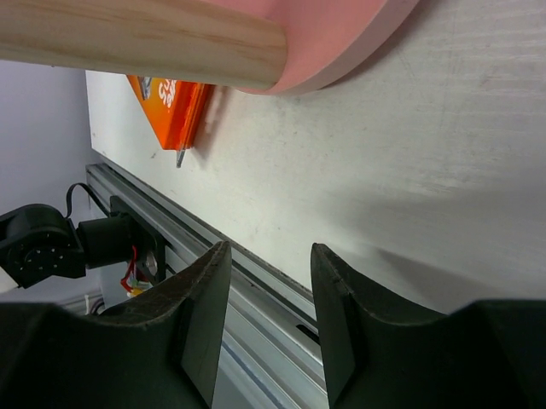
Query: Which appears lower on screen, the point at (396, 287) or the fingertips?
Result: The point at (396, 287) is lower in the 2D image.
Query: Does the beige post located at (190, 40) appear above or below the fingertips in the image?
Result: The beige post located at (190, 40) appears above the fingertips in the image.
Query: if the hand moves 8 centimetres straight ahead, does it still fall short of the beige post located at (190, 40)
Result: no
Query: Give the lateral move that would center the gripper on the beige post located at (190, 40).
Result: 1.0 inches left, approximately.
